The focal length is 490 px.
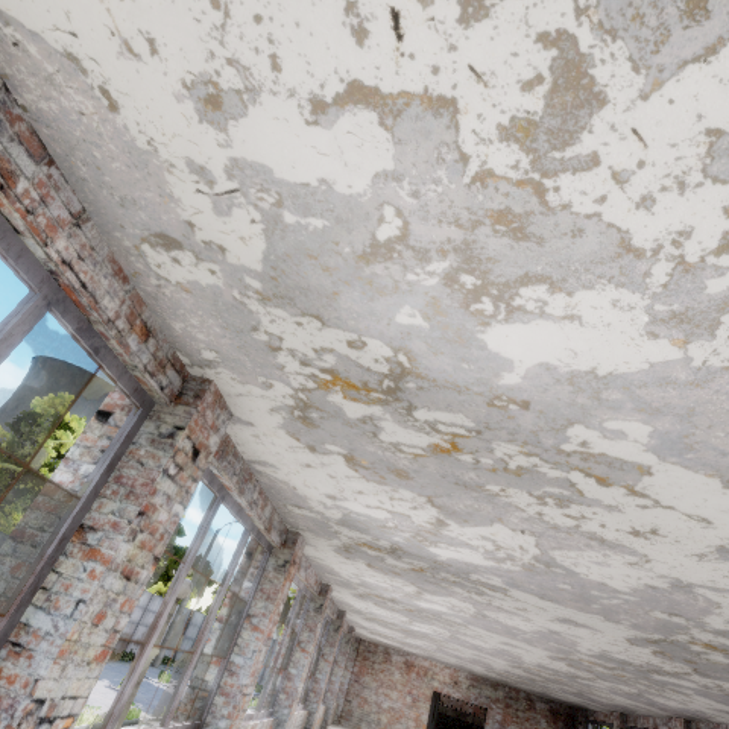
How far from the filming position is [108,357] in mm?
3128

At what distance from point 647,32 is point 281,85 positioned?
1.11 metres

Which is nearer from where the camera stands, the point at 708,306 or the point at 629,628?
the point at 708,306

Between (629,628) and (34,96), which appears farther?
(629,628)

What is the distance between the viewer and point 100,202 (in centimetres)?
243

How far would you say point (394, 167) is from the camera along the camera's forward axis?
1738 mm

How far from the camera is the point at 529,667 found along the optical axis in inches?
540

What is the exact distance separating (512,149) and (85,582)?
10.9ft

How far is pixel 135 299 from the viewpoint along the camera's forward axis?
10.0 ft

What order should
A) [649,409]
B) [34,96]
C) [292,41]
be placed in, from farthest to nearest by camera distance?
[649,409], [34,96], [292,41]

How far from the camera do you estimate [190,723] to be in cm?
600

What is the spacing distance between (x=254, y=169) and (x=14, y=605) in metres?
2.81

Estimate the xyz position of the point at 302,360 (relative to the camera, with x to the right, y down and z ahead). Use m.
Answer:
(-0.39, -0.03, 3.15)

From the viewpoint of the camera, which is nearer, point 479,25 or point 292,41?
point 479,25

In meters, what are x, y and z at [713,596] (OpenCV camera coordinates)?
(3.30, 2.18, 4.56)

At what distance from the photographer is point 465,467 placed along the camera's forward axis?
12.4 ft

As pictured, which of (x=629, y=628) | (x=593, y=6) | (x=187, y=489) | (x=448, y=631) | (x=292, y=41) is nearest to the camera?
(x=593, y=6)

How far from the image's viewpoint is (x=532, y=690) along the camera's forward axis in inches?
786

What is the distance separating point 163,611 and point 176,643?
1673 inches

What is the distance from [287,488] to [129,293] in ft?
11.0

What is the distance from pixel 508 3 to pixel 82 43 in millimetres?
1478

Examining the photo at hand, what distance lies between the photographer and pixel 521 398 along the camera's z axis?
2751 millimetres

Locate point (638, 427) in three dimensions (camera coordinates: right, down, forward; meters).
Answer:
(1.52, 0.35, 2.64)
